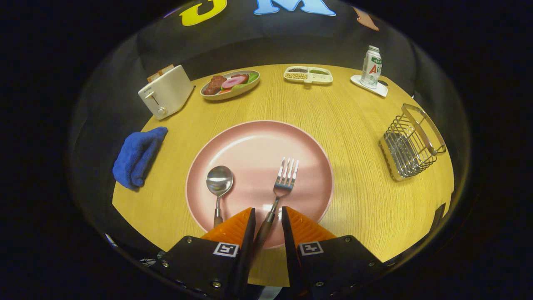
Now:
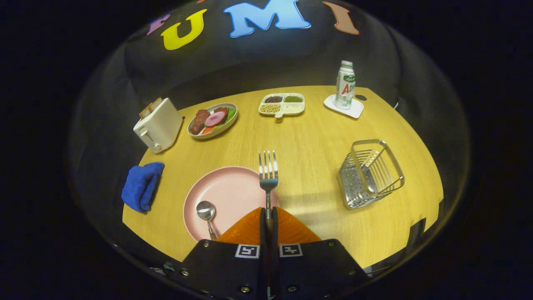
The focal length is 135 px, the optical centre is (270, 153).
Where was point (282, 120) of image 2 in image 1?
[310, 87]
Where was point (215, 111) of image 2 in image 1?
[232, 76]
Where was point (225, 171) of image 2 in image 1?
[250, 127]
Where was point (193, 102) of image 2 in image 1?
[207, 73]
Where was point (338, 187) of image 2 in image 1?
[383, 155]
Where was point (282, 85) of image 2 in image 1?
[305, 62]
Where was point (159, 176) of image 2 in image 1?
[160, 142]
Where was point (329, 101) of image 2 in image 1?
[354, 79]
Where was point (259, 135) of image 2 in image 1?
[288, 97]
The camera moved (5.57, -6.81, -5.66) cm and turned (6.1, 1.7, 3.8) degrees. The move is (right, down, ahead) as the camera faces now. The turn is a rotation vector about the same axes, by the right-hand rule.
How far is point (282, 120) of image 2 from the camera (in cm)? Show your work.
Match in image 1: (310, 87)
Lens distortion: too large to triangulate
Depth by eye ≈ 40.6 cm
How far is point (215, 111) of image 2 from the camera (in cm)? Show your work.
Match in image 1: (232, 76)
Lens distortion: too large to triangulate
Depth by eye ≈ 47.3 cm
